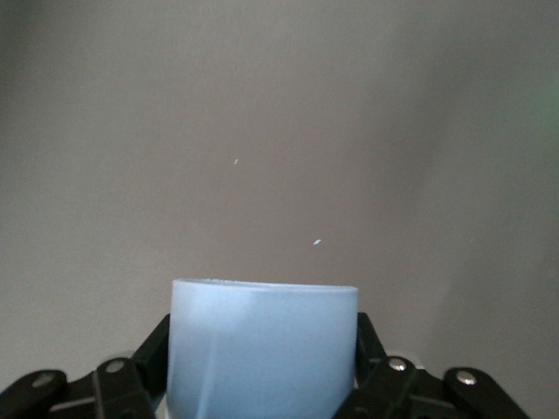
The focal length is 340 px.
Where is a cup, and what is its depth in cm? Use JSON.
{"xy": [258, 351], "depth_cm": 10.4}
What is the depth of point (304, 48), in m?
0.443
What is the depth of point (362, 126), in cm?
45.7
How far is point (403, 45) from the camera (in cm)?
45.0
